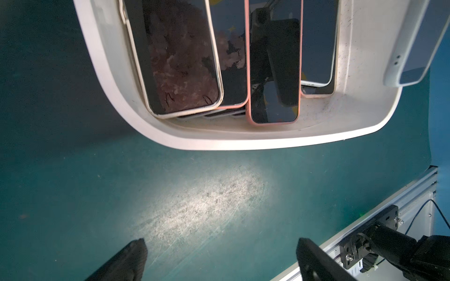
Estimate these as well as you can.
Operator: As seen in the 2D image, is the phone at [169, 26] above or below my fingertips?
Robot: above
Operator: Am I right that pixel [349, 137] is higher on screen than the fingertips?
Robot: yes
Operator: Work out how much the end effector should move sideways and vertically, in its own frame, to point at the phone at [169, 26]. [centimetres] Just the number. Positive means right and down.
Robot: -4.6, -11.8
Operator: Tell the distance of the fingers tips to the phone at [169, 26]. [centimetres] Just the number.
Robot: 16.7
